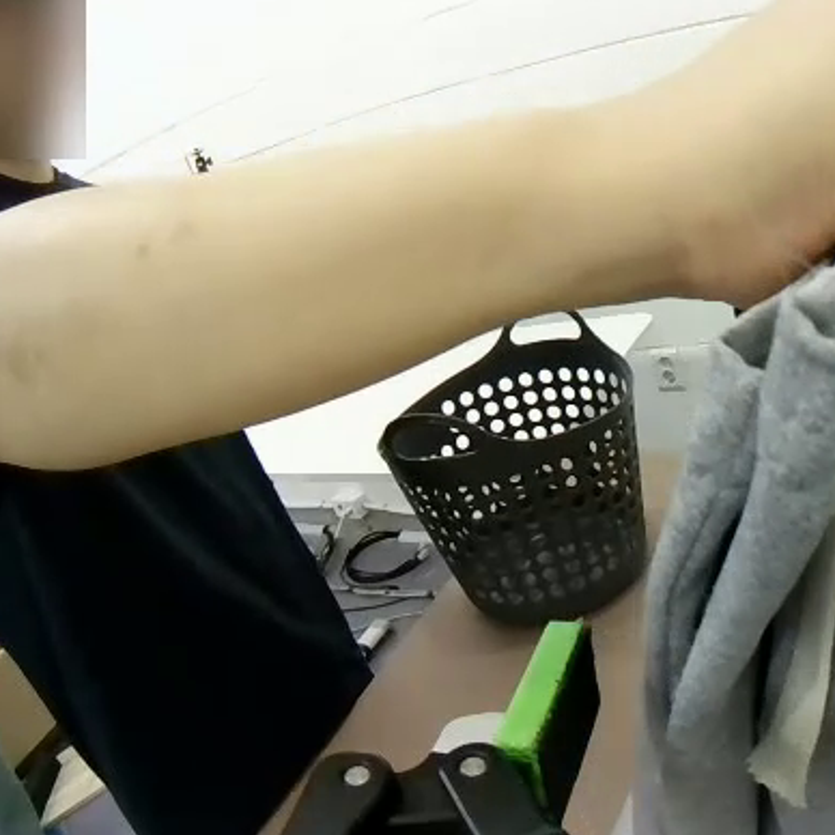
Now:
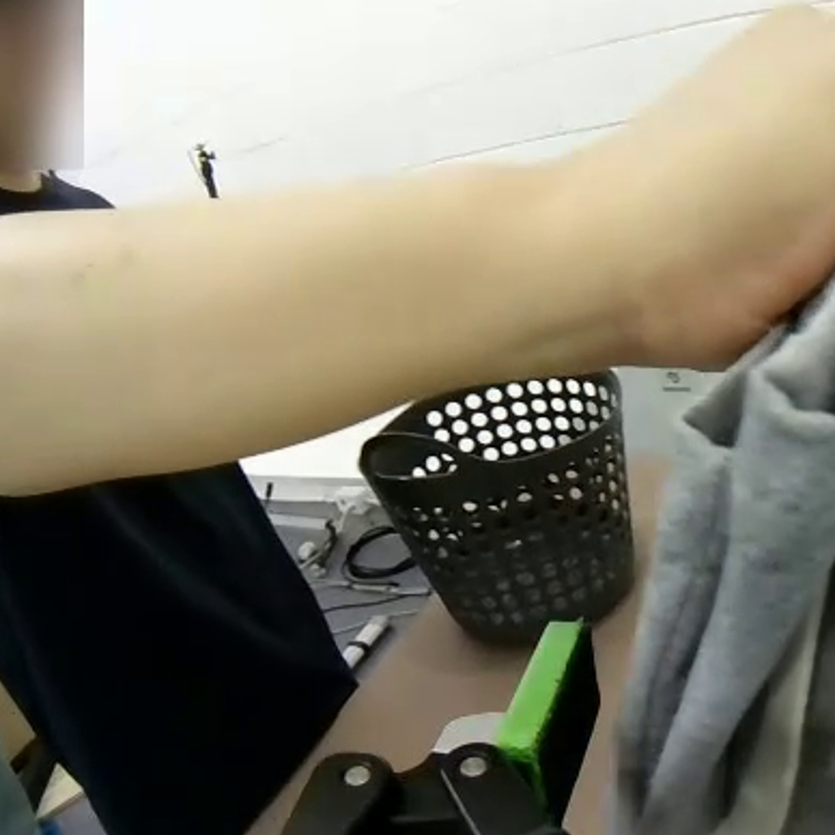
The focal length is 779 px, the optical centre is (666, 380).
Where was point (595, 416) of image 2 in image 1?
[605, 402]
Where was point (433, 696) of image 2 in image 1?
[453, 676]
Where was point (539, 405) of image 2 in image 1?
[549, 394]
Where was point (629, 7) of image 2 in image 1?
[622, 11]
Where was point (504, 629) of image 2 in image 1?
[522, 609]
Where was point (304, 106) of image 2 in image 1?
[300, 112]
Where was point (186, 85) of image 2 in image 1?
[181, 92]
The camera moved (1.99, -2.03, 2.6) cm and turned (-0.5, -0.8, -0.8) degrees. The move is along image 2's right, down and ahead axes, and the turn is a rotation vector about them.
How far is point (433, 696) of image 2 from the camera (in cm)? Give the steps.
Same point in image 1: (453, 676)
Lens distortion: too large to triangulate
Estimated depth ≈ 62.9 cm
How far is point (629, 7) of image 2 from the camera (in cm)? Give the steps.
Same point in image 1: (622, 11)
Lens distortion: too large to triangulate
Estimated depth ≈ 164.4 cm
